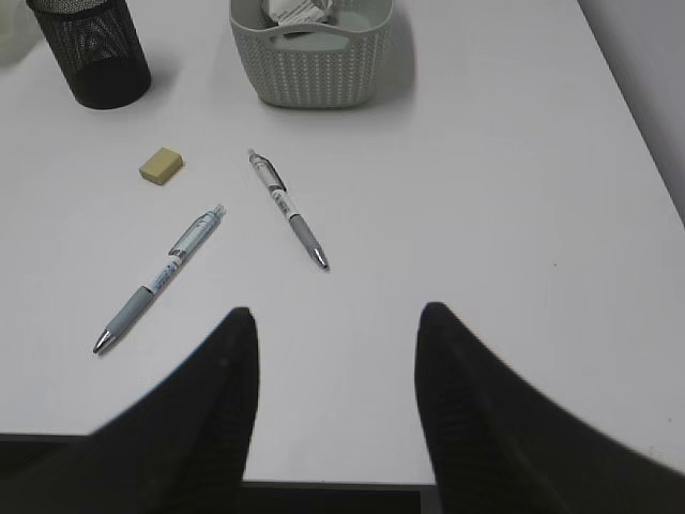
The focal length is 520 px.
For this photo, is the spot at pixel (x=625, y=239) or the spot at pixel (x=44, y=95) closer to the camera? Reply in plain English.
Comparing the spot at pixel (x=625, y=239) and the spot at pixel (x=44, y=95), the smaller distance from the camera belongs to the spot at pixel (x=625, y=239).
For this photo, is the spot at pixel (x=8, y=447) or the spot at pixel (x=368, y=220) closer to the camera? Reply in plain English.
Comparing the spot at pixel (x=8, y=447) and the spot at pixel (x=368, y=220), the smaller distance from the camera belongs to the spot at pixel (x=8, y=447).
For this photo, is the spot at pixel (x=413, y=479) or the spot at pixel (x=447, y=478) closer to the camera? Reply in plain English.
Comparing the spot at pixel (x=413, y=479) and the spot at pixel (x=447, y=478), the smaller distance from the camera belongs to the spot at pixel (x=447, y=478).
Is the spot at pixel (x=382, y=289) more than 900 mm from where the picture was taken? (yes/no)
no
For the log: distance between the spot at pixel (x=382, y=289) and the spot at pixel (x=8, y=447)? Reply in plain English.
The segment joining the spot at pixel (x=382, y=289) and the spot at pixel (x=8, y=447) has a length of 264 mm.
